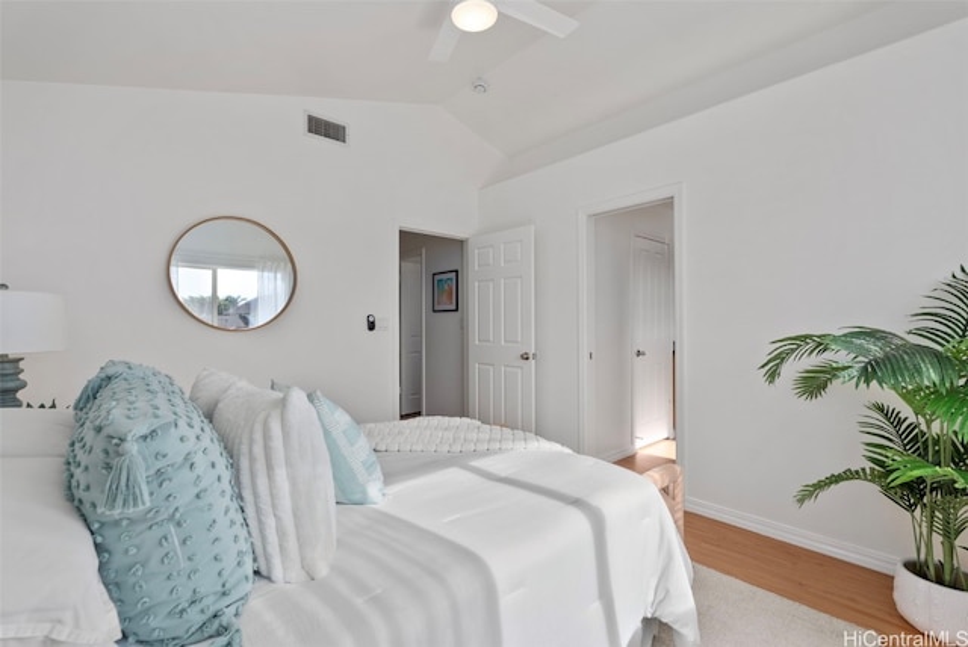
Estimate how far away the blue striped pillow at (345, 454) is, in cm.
136.4
